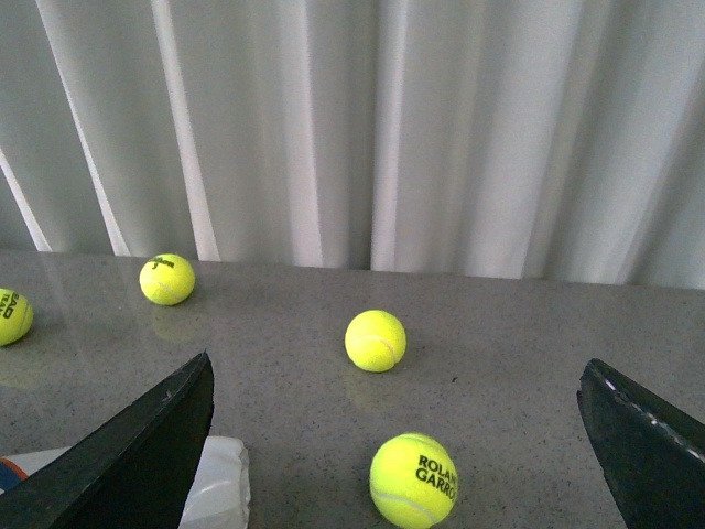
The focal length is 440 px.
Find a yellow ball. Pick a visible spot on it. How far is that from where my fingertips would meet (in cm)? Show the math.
Where the fingertips would meet: at (387, 368), depth ≈ 10.0 cm
Yellow ball: at (412, 473), depth ≈ 32.1 cm
Ahead = object depth - fingertip depth = 32.1 - 10.0 = 22.1 cm
Right of the fingertips ≈ 3.6 cm
Down from the fingertips ≈ 12.7 cm
Total distance = √(ahead² + right² + down²) = √(22.1² + 3.6² + 12.7²) = 25.7 cm
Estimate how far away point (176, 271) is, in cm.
58.4
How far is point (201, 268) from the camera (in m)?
0.704
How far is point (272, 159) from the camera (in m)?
0.642
